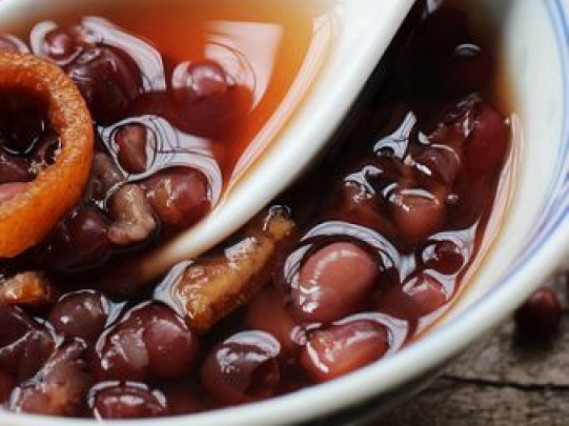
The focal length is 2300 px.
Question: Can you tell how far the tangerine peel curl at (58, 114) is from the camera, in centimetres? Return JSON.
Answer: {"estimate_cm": 25.8}

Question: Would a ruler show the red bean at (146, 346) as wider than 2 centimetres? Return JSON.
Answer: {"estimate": false}

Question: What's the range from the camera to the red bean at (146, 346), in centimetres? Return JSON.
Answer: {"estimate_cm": 24.6}

